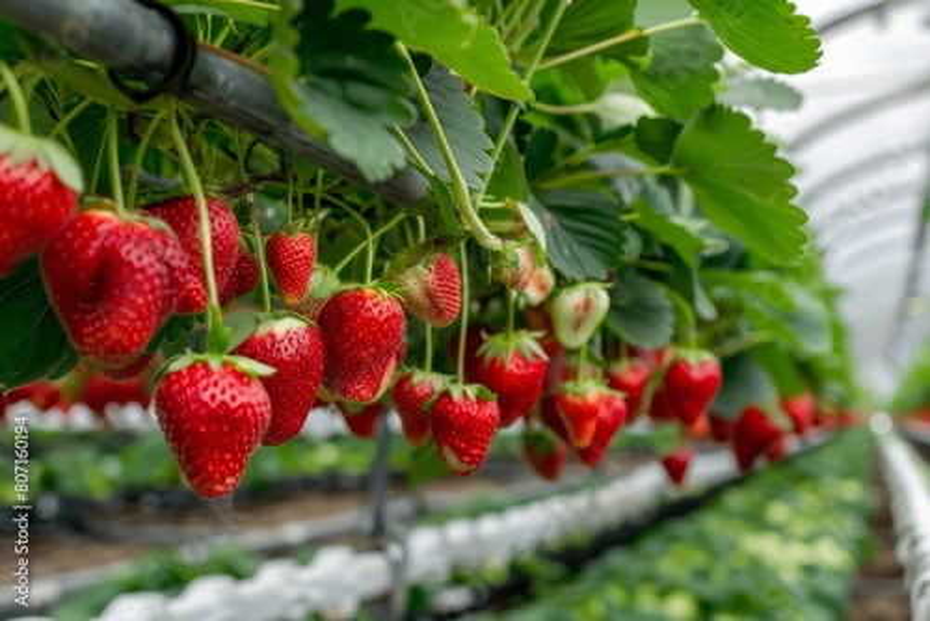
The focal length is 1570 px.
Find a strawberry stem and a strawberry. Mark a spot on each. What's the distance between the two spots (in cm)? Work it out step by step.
Strawberry stem: pixel (205, 237), depth ~ 44.9 cm
Strawberry: pixel (112, 285), depth ~ 43.3 cm
Offset in the image plane ~ 2.7 cm
Depth offset = 44.9 - 43.3 = 1.6 cm
Total distance = sqrt(offset in the image plane**2 + depth offset**2) = sqrt(2.7**2 + 1.6**2) = 3.1 cm
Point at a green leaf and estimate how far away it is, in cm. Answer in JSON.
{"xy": [741, 183], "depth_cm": 65.3}
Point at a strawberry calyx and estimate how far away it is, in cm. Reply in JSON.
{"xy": [510, 346], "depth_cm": 66.0}
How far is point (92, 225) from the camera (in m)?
0.43
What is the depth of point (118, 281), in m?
0.43
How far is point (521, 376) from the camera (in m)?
0.65
